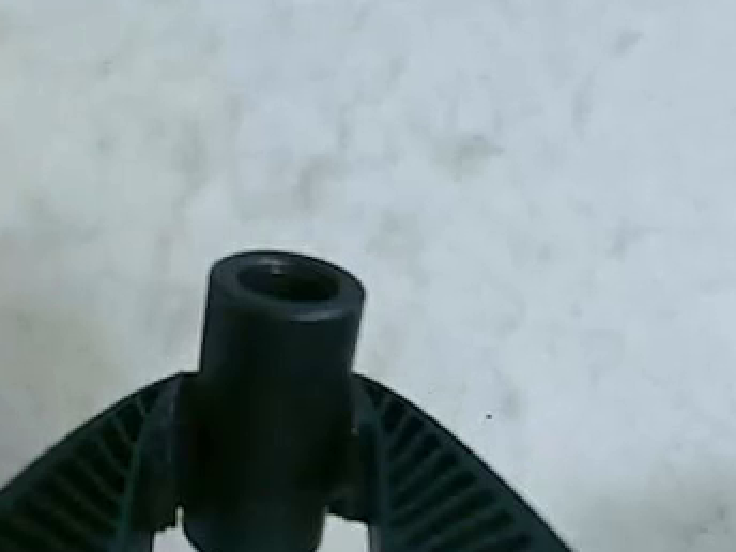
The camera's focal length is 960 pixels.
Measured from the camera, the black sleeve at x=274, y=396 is 11.9 cm away.
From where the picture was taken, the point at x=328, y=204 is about 23.0 cm away.
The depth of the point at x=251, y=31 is 24.8 cm.
